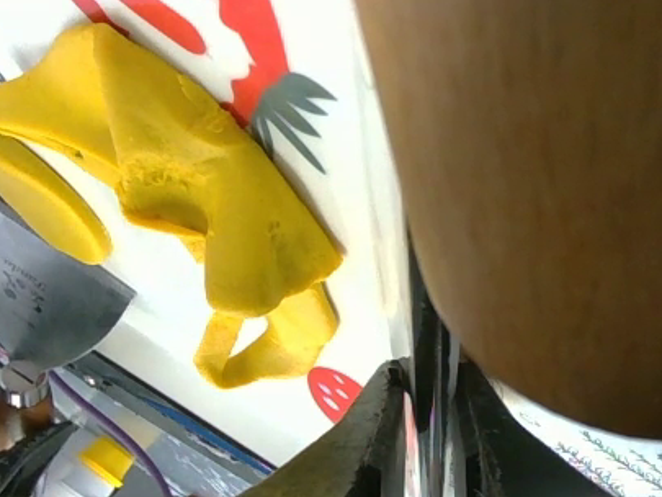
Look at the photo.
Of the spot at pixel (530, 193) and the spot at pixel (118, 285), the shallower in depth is the spot at pixel (530, 193).
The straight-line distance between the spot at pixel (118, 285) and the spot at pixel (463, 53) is 209 mm.
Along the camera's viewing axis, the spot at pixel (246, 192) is 121 mm out.
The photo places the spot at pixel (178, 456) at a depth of 508 mm.
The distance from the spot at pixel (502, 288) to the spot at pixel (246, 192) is 69 mm.
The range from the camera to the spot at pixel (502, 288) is 60 mm.
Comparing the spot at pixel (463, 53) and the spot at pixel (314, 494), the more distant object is the spot at pixel (314, 494).
